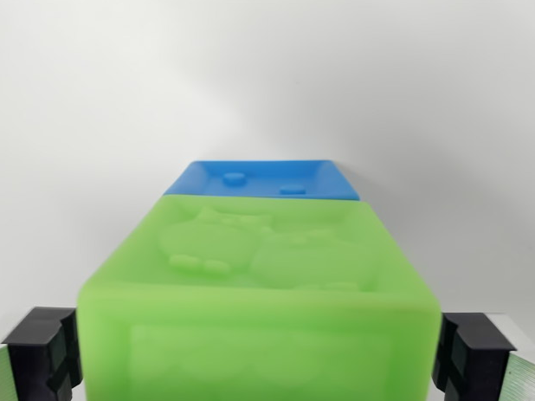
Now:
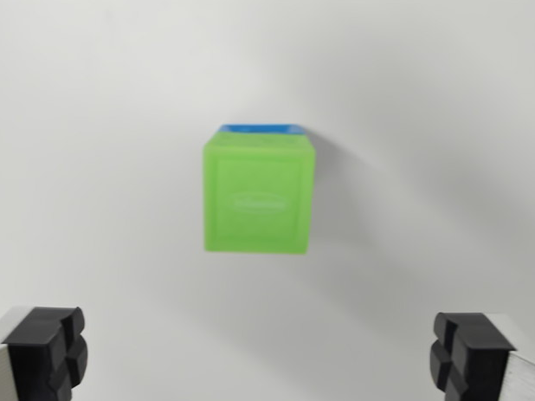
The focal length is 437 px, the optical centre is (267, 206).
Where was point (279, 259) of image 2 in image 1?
hidden
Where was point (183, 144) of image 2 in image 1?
[120, 196]
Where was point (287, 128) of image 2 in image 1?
[317, 172]
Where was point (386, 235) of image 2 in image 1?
hidden
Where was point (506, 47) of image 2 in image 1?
out of view
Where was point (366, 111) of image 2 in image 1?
[463, 136]
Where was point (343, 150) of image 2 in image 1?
[416, 207]
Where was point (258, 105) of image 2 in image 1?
[259, 125]
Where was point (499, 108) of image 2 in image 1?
out of view
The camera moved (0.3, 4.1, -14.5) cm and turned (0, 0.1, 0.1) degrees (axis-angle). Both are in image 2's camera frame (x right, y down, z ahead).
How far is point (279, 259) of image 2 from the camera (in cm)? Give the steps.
Match in image 1: hidden, so can't triangulate
Estimated depth ~ 34.0 cm
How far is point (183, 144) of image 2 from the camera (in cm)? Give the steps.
Match in image 1: (120, 196)
Lens distortion: small
Without the rotation = (120, 196) rotated by (0, -0.1, -0.1) degrees = (119, 196)
Parallax in x = 119 - 183 = -64 px
Pixels from centre = 119 - 267 = -148 px
Depth = (focal length * move right - pixels from centre * move ahead) / parallax = (437 * 0.3 - (-148) * (-14.5)) / (-64) = (131.1 - 2146) / (-64) = -2014.9 / (-64) = 31.5 cm
